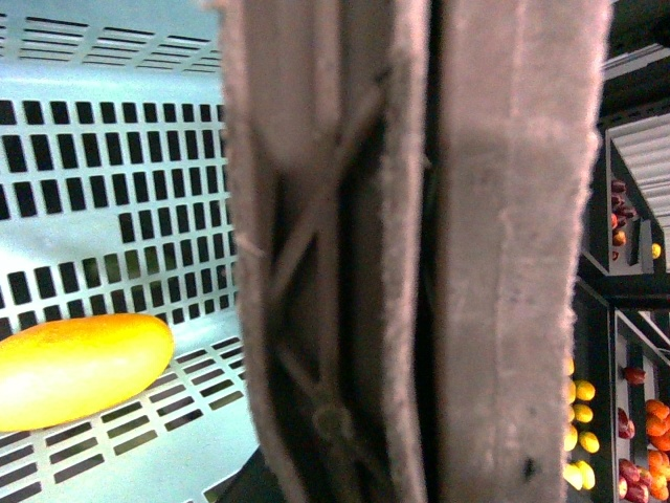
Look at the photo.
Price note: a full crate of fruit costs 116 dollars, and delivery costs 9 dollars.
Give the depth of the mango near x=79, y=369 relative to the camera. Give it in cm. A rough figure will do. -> Approx. 23 centimeters
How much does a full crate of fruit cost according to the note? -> 116 dollars
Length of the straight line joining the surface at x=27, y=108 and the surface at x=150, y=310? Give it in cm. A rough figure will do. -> Approx. 14 centimeters
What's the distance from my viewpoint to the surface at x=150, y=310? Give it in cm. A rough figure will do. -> Approx. 30 centimeters
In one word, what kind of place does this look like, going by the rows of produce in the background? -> Supermarket
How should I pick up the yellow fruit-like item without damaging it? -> Grip it gently around the middle and lift it slowly without squeezing hard.
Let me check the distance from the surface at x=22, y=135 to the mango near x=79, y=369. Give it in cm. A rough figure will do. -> Approx. 13 centimeters
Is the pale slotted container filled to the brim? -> No, most of it is empty.
